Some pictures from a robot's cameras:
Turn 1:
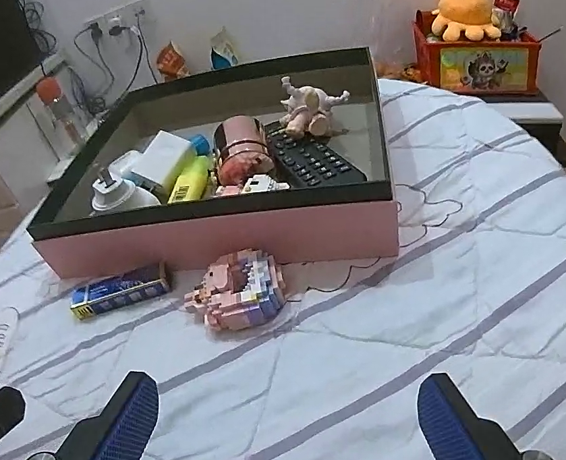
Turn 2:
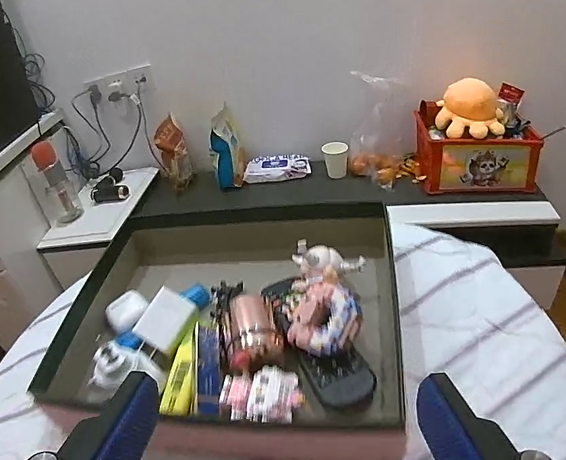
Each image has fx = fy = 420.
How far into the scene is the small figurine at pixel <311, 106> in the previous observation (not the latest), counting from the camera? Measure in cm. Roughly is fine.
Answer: 33
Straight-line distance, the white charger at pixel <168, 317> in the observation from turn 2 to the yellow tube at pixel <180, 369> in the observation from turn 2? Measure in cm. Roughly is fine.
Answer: 5
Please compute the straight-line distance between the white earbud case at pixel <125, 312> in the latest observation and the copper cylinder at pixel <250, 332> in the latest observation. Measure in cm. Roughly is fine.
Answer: 14
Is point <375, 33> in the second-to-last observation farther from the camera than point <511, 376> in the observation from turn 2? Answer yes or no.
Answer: yes
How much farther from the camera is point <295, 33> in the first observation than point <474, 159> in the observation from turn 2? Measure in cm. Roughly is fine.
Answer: 18
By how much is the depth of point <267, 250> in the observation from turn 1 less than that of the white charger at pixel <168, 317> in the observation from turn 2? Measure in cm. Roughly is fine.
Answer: 7
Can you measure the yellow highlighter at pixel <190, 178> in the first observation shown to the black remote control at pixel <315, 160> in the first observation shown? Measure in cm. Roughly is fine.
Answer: 11
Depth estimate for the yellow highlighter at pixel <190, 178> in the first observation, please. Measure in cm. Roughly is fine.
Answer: 35
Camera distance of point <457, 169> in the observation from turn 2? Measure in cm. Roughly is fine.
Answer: 101
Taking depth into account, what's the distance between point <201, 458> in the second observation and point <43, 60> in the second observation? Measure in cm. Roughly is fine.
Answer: 138
